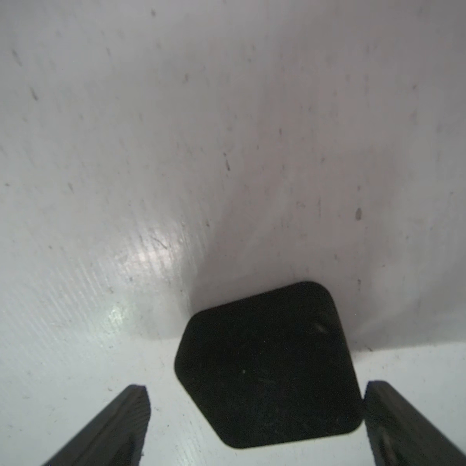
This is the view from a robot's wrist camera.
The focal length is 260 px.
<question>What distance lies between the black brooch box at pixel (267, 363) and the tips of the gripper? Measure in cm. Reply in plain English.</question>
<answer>The Euclidean distance from the gripper fingertips to the black brooch box at pixel (267, 363) is 2.4 cm.</answer>
